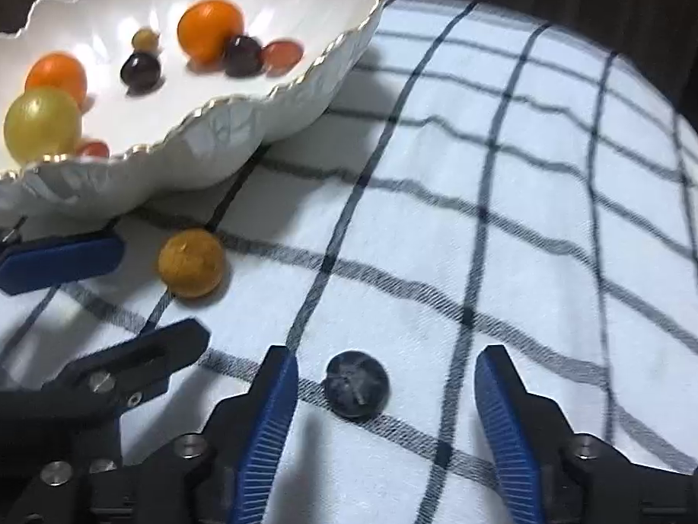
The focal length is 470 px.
Question: To centre the black-and-white checked cloth near [531, 238] in the shot, which way should the camera pan, right or left?
Answer: Right.

Question: Which side of the brown-orange round fruit near [191, 263], left or right as the camera sees it, would you poke so that it slides farther from the dark blueberry?
Answer: Right.

Question: A tray lid slides in from the camera's right side. Which is hidden first: the brown-orange round fruit near [191, 263] or the dark blueberry?
Answer: The dark blueberry.

Question: Seen through the back of a slide of this image, which side holds the black-and-white checked cloth near [531, 238], left or right?
Answer: Left.

